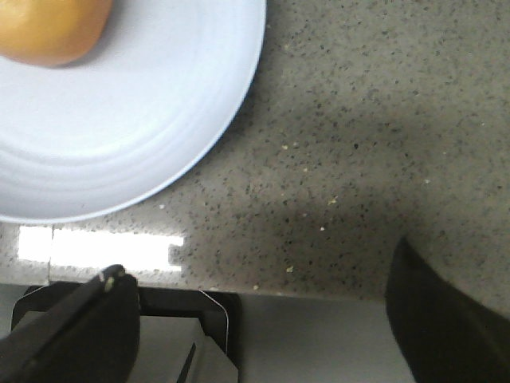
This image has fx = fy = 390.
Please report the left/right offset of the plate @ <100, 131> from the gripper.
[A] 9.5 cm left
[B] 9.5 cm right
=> A
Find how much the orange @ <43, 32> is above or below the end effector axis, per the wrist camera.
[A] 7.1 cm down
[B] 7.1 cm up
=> B
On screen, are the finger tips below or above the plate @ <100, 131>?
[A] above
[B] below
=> B
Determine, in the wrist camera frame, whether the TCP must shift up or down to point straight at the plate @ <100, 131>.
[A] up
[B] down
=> A
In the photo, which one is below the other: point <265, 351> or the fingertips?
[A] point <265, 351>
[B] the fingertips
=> A
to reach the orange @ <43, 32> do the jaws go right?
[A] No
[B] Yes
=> A
